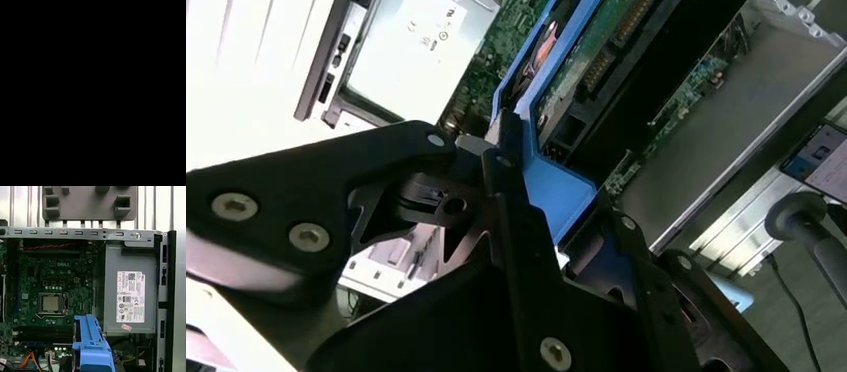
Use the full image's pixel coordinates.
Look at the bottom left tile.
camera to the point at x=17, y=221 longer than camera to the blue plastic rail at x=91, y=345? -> Yes.
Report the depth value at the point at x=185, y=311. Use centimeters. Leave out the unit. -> 50.9
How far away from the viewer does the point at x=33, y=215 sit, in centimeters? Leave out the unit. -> 48.0
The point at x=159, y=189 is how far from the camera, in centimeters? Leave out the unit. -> 50.3
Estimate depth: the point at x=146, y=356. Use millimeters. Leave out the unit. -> 349
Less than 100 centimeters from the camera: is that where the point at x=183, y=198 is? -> Yes.
